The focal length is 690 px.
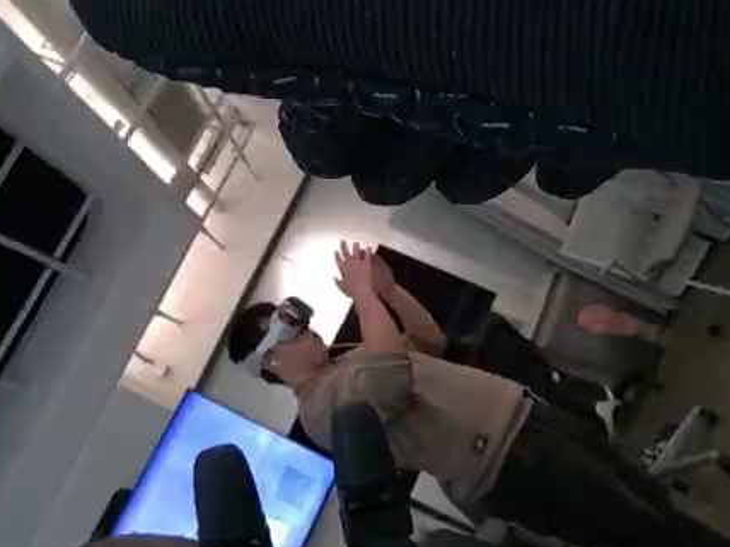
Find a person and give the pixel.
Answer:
(478, 431)

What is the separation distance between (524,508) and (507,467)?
0.338 feet

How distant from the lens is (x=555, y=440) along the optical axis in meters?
1.343

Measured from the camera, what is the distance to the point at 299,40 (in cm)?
8.7

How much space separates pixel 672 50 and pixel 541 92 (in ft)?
0.048

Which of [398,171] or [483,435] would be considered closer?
[398,171]

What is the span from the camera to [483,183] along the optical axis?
13.6 centimetres

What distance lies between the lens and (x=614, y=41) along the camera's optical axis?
70 millimetres

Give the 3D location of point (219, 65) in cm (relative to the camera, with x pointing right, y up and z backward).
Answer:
(-2.0, 2.8, -9.4)

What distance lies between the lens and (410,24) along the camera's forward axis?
0.263 ft

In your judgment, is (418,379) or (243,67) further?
(418,379)

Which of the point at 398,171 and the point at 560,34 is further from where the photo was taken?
the point at 398,171

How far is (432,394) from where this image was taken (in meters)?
1.358

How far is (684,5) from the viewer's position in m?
0.066

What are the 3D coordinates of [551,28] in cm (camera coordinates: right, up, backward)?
(2.0, 2.7, -7.3)

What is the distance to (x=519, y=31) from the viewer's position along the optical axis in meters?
0.075
